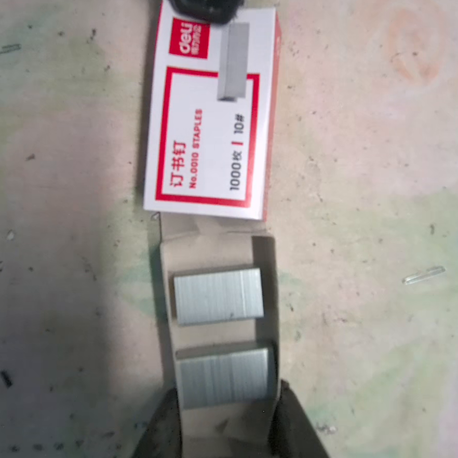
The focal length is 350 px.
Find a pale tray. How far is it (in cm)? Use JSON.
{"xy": [216, 239], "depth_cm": 9.0}
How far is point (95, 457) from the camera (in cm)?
9.8
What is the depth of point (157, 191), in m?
0.090
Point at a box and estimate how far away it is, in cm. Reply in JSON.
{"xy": [210, 115], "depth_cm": 8.9}
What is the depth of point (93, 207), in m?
0.099
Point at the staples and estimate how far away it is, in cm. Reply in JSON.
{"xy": [218, 304], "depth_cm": 8.4}
